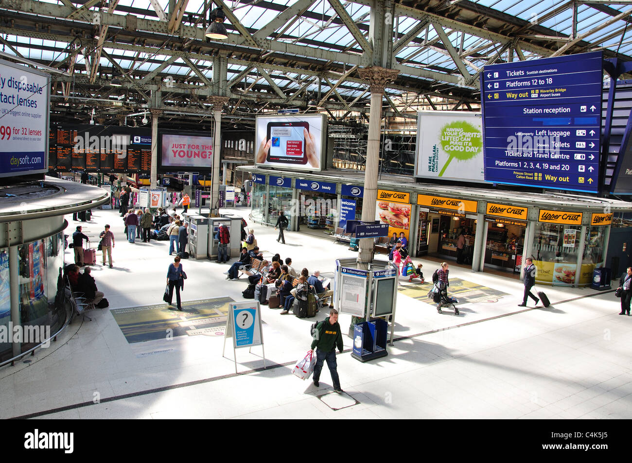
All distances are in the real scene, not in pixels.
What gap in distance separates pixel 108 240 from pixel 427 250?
14053 mm

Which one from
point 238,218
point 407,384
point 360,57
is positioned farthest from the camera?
point 238,218

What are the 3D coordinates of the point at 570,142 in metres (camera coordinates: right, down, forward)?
(5.90, -2.08, 11.18)

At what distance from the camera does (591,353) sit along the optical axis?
11.4 metres

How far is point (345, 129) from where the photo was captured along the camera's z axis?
41.0 metres

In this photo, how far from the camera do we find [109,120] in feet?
164

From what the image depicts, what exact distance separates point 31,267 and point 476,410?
352 inches

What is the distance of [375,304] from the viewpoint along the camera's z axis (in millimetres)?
11062

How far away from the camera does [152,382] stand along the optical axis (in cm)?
852

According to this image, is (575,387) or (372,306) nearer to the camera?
(575,387)

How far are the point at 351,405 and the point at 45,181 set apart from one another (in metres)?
12.1

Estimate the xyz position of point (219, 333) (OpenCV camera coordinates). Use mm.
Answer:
(-2270, 2378, 11258)

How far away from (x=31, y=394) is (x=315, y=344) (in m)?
4.73

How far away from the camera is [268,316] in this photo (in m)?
12.8

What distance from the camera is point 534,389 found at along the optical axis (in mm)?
9195

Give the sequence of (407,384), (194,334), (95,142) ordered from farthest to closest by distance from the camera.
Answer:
(95,142)
(194,334)
(407,384)

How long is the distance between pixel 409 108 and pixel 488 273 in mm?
22915

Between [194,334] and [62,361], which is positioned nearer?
[62,361]

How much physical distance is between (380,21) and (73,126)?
26.2 metres

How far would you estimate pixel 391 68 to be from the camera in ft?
42.3

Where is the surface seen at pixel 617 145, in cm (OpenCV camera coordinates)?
(671, -191, 1070)

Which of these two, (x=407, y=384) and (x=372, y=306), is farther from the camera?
(x=372, y=306)

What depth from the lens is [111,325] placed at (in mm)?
11258
